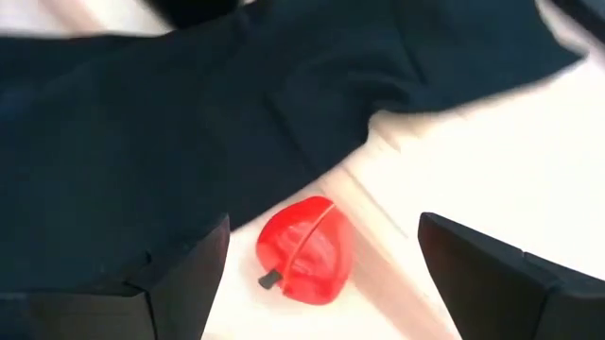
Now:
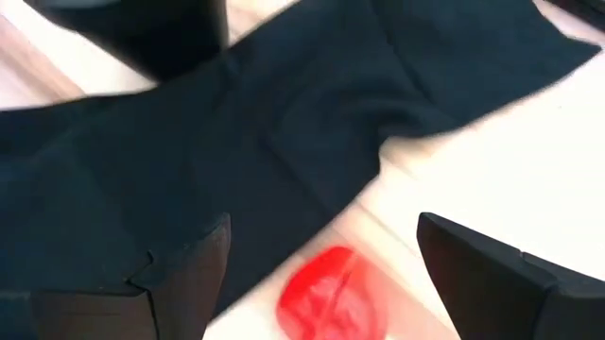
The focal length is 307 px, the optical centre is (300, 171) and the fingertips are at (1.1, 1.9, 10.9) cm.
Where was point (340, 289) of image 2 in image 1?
[313, 230]
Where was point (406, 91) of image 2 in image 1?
[402, 70]
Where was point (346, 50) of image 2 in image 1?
[354, 24]
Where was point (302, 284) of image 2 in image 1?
[283, 224]
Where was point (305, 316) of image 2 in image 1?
[281, 249]
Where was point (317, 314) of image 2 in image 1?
[292, 248]
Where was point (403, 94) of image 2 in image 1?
[398, 73]
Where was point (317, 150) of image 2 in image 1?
[312, 114]
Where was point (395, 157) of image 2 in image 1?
[382, 128]
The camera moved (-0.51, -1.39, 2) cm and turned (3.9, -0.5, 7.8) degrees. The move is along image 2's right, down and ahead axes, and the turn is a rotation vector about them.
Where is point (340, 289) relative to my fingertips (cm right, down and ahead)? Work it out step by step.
Match in image 1: (313, 230)
Lens distortion: small
Corrected for the turn = (313, 230) rotated by (-3.9, 0.5, -7.8) degrees = (325, 249)
Shift in y = 249 - 289 = -40 px
Pixels from centre = 249 - 171 = 78 px
Depth = (focal length · move down - pixels from centre · move ahead) / shift = (307 · (-1.39) - 78 · 2) / (-40) = (-426.73 - 156) / (-40) = -582.73 / (-40) = 14.6 cm
Right of the camera = (x - centre x) · depth / focal length = (340 - 300) · 14.6 / 307 = 1.9 cm
Down from the camera = (y - centre y) · depth / focal length = (289 - 171) · 14.6 / 307 = 5.6 cm
From the fingertips = (right, down, depth) - fingertips = (1.9, 5.6, 14.6) - (1.1, 1.9, 10.9) = (0.8, 3.7, 3.7) cm
Would the fingertips close on that exact spot? no
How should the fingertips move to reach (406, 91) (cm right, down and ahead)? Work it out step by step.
Match in image 1: (402, 70)
Lens distortion: small
Corrected for the turn = (402, 70) rotated by (-3.9, 0.5, -7.8) degrees = (390, 80)
Shift in x = 390 - 406 = -16 px
Pixels from centre = 390 - 300 = 90 px
Depth = (focal length · move right - pixels from centre · move ahead) / shift = (307 · (-0.51) - 90 · 2) / (-16) = (-156.57 - 180) / (-16) = -336.57 / (-16) = 21.0 cm
Right of the camera ≈ 7.4 cm
Down from the camera ≈ -5.6 cm
From the fingertips = (right, down, depth) - fingertips = (7.4, -5.6, 21.0) - (1.1, 1.9, 10.9) = (6.3, -7.5, 10.1) cm
Would the fingertips close on that exact spot? no
